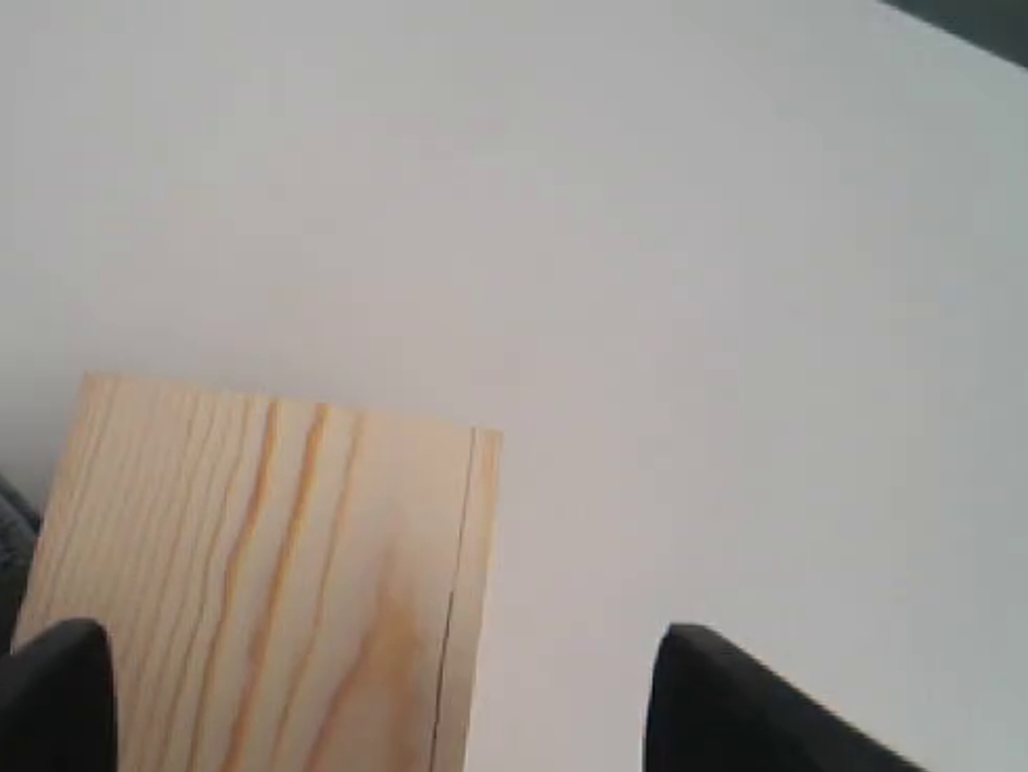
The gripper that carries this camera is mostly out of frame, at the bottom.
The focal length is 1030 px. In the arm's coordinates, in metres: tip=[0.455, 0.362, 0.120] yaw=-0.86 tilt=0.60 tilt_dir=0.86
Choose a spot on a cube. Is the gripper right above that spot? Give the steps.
Cube: pixel (267, 626)
Where the gripper would land: (398, 743)
Offset right in the image ≈ -0.022 m
Offset up in the image ≈ 0.018 m
Image right, in the arm's axes = (cos(yaw), sin(yaw)) = (cos(-0.86), sin(-0.86)) = (0.652, -0.758)
Image up, in the arm's axes = (-sin(yaw), cos(yaw)) = (0.758, 0.652)
Move = offset right × image right + offset up × image up = -0.022 × (0.652, -0.758) + 0.018 × (0.758, 0.652) = (-0.001, 0.028) m
Goal = tip + move = (0.455, 0.362) + (-0.001, 0.028) = (0.454, 0.390) m
Distance to move = √((-0.001)² + 0.028²) = 0.028 m
Lined up (within 0.02 m)? 0.028 ≥ 0.02, so no
